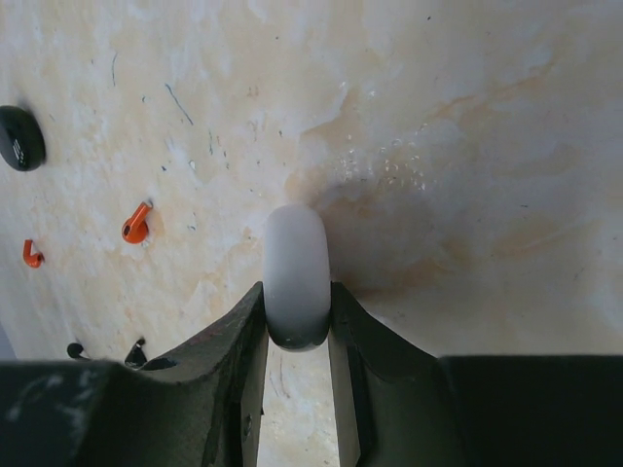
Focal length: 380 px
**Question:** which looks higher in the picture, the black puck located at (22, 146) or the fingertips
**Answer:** The black puck located at (22, 146).

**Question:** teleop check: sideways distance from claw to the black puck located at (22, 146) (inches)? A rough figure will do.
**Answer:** Left 8 inches.

